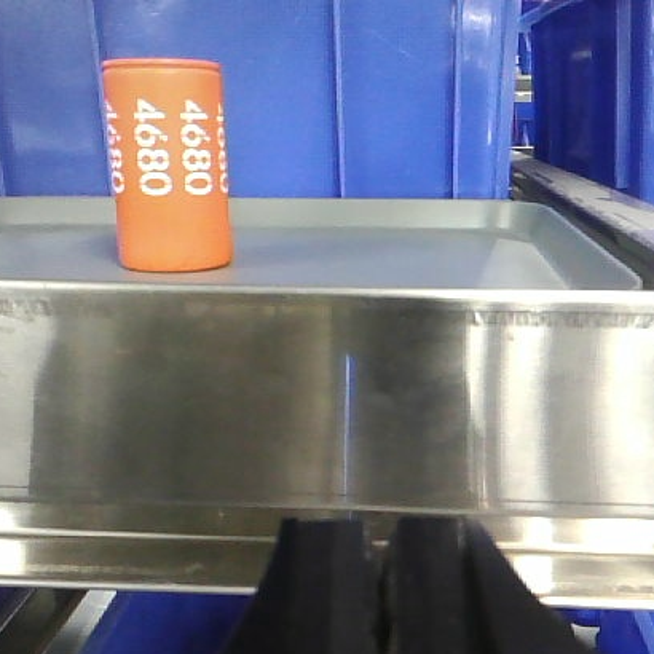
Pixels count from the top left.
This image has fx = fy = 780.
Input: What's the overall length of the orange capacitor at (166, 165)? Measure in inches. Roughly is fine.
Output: My estimate is 3in.
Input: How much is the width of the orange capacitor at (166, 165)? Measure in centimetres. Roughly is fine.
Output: That'd be about 4cm.
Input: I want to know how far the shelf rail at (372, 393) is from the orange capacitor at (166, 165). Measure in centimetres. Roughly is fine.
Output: Best guess: 15cm.
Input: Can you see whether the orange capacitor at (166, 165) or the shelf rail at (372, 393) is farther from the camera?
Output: The orange capacitor sits farther back.
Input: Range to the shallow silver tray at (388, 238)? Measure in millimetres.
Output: The camera is 416mm from the shallow silver tray at (388, 238).
